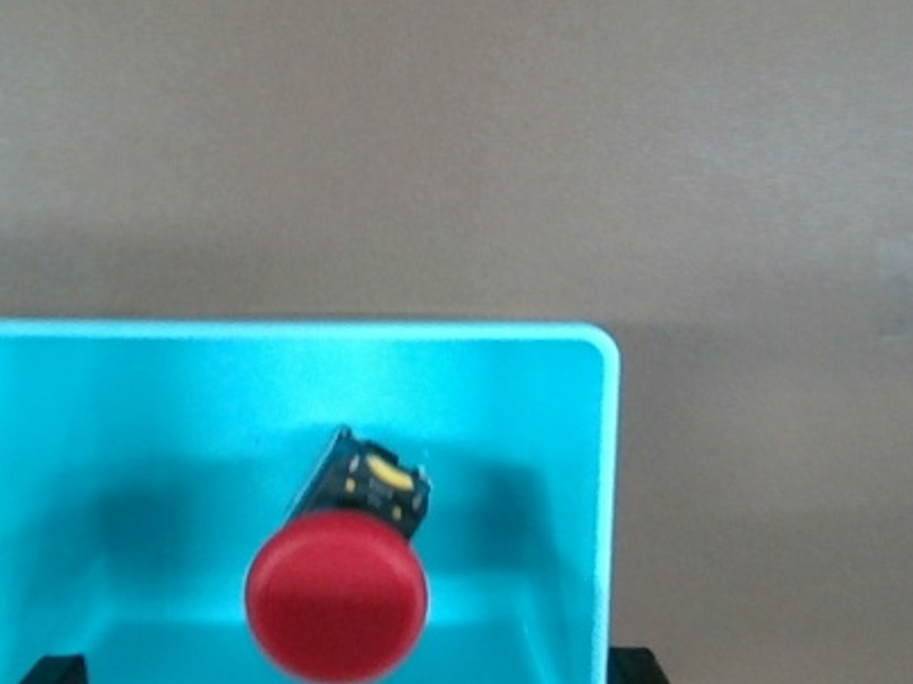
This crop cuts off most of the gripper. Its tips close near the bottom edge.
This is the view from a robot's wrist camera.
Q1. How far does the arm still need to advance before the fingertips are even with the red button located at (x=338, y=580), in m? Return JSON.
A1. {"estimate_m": 0.021}

